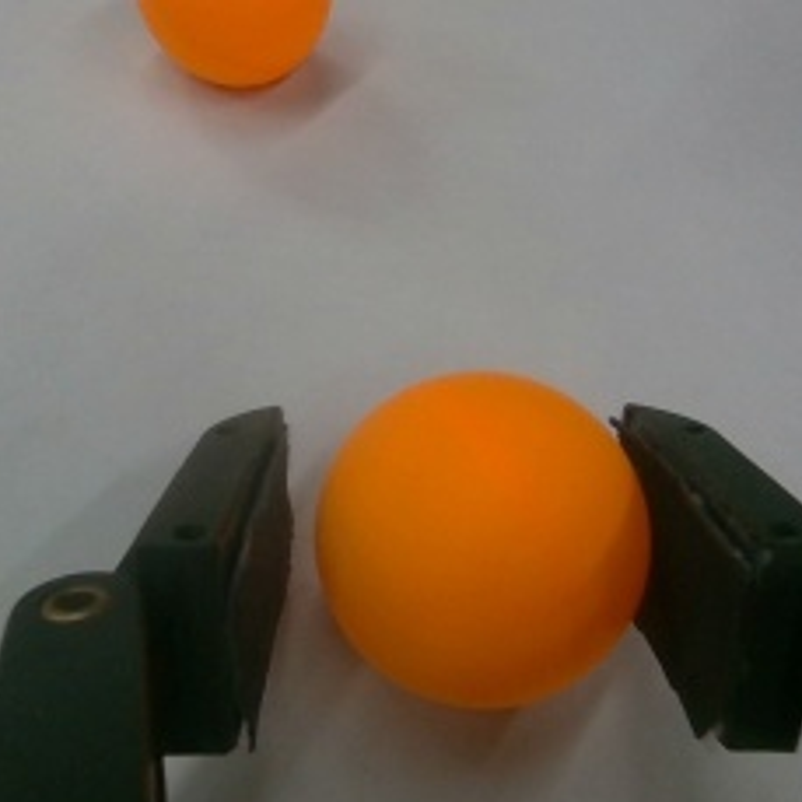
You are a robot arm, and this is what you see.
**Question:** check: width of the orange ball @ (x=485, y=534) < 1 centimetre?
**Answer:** nope

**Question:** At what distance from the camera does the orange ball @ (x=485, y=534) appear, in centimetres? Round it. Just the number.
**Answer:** 7

